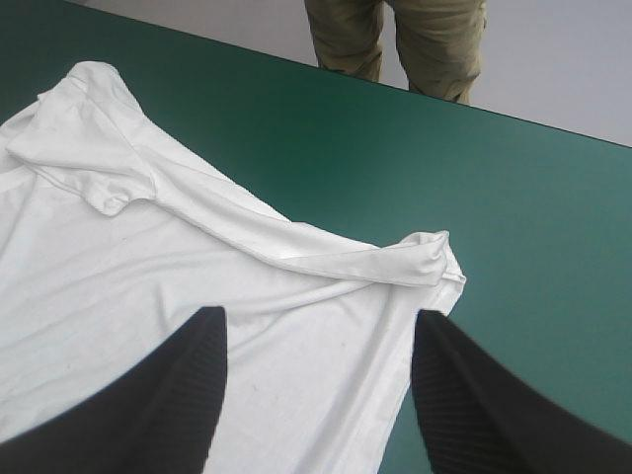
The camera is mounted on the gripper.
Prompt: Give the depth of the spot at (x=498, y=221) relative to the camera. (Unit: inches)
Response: 21.7

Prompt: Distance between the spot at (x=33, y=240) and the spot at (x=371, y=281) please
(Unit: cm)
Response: 37.9

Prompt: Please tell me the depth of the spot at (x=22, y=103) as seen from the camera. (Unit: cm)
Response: 67.7

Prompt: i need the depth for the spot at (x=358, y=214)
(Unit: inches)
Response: 22.2

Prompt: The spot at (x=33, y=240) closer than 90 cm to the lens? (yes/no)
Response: Yes.

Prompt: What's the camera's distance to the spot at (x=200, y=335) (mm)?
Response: 100

